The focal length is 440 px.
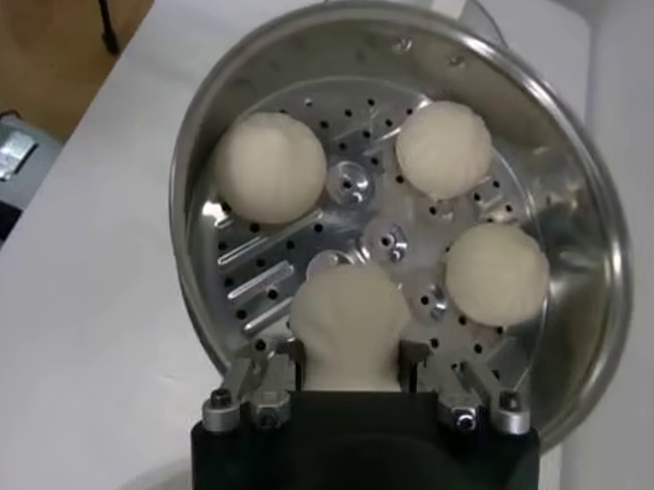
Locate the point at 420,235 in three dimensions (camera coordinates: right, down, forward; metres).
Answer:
(0.072, -0.008, 0.337)

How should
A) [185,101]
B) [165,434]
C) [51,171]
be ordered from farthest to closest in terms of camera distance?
[185,101] > [51,171] > [165,434]

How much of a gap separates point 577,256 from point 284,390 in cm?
25.5

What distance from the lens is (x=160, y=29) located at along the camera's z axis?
1.674 feet

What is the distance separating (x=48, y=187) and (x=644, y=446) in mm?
639

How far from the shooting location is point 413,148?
1.079ft

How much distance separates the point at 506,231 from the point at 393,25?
170mm

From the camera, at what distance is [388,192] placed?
0.34 metres

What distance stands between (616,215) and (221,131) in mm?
276

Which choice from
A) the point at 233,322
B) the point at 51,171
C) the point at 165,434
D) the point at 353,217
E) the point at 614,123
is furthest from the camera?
the point at 614,123

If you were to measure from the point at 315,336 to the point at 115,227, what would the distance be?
289 mm

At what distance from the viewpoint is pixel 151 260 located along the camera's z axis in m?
0.42

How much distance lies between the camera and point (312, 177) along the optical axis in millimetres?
298

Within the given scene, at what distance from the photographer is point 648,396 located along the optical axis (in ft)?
1.44

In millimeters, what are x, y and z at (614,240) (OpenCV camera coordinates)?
(192, -3, 288)

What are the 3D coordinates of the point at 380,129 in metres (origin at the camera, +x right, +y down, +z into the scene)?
(0.044, -0.094, 0.357)

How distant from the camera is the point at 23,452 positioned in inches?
13.76

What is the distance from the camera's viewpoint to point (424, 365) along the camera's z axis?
0.20 m

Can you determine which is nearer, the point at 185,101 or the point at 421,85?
the point at 421,85

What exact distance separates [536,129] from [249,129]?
0.22 metres

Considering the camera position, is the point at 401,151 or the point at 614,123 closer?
the point at 401,151

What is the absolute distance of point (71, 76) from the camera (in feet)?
4.18

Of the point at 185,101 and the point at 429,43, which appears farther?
the point at 185,101
